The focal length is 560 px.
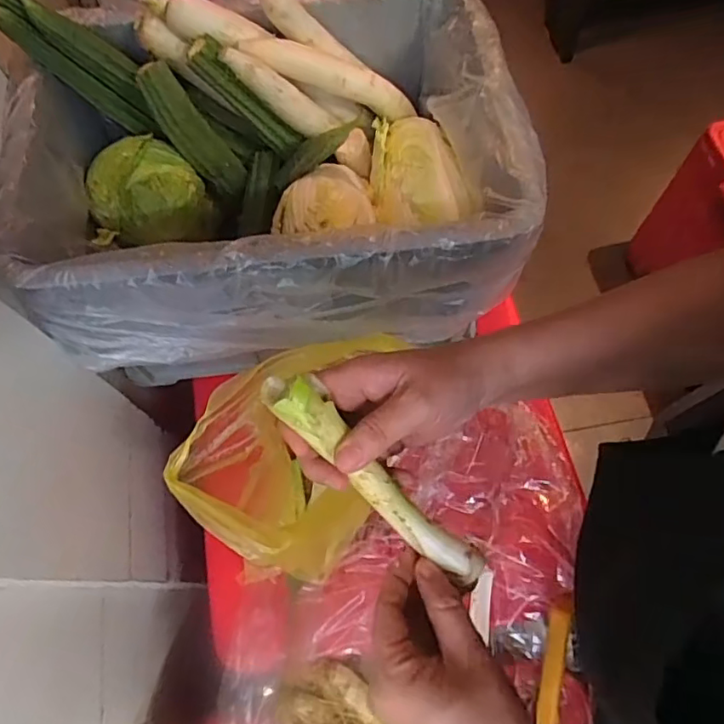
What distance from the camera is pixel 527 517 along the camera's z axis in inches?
26.84

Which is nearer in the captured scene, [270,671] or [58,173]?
[58,173]

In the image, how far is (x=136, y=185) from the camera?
63.7 cm

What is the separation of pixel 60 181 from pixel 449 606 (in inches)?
22.50

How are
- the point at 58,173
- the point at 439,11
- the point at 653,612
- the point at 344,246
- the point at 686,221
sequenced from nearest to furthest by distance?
the point at 653,612, the point at 344,246, the point at 58,173, the point at 439,11, the point at 686,221

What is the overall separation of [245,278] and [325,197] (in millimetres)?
180

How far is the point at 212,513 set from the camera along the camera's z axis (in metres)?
0.48

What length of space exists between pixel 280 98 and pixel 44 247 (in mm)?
311

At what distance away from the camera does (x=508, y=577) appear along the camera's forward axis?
2.220 feet

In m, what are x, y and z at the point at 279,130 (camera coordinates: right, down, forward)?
(-0.106, -0.296, 0.691)

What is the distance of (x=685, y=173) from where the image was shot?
1.14m

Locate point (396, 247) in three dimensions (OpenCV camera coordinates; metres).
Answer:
(0.031, -0.105, 0.506)

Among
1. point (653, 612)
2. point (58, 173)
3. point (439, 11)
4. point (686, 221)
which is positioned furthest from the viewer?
point (686, 221)

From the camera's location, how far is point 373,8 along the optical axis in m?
0.67

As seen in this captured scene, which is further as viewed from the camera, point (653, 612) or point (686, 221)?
point (686, 221)

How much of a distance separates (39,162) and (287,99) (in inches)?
11.06

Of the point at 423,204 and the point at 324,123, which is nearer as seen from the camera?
the point at 423,204

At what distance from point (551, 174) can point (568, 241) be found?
10.94 inches

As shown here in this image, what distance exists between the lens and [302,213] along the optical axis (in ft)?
2.06

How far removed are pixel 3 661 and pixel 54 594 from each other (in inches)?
2.75

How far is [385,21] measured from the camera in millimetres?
690

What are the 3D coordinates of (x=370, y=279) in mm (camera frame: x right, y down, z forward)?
(7, -78, 518)

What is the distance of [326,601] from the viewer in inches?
26.92
